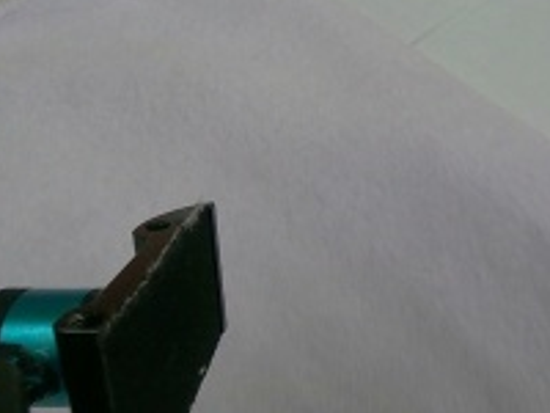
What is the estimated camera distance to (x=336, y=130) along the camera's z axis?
0.209 meters

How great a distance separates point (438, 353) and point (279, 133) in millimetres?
96

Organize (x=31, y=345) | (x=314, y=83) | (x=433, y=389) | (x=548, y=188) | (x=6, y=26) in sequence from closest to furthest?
(x=31, y=345) → (x=433, y=389) → (x=548, y=188) → (x=314, y=83) → (x=6, y=26)

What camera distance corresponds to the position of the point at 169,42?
0.250 m

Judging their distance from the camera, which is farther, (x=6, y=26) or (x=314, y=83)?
(x=6, y=26)

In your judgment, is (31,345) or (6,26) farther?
(6,26)

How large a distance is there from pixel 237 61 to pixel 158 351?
17.3 centimetres

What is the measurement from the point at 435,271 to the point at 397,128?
5.9 cm

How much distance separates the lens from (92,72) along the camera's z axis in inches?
9.61

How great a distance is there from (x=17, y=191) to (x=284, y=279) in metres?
0.098

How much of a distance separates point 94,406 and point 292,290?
0.351 ft

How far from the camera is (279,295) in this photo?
0.571 ft

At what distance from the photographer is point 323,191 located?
0.637 feet

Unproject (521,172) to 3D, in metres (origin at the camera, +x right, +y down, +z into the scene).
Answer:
(0.081, -0.011, 0.187)

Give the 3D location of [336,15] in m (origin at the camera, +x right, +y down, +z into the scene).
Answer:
(0.026, -0.079, 0.248)

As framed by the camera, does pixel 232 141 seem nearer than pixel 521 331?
No

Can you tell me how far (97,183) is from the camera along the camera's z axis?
210 mm

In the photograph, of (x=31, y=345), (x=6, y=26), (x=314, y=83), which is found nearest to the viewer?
(x=31, y=345)

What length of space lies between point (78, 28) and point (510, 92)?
177 mm

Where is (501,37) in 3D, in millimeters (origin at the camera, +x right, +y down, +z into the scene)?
(90, -67, 227)

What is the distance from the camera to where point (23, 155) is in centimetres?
22.2

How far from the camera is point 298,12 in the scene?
25.2cm

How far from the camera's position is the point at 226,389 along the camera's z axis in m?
0.160
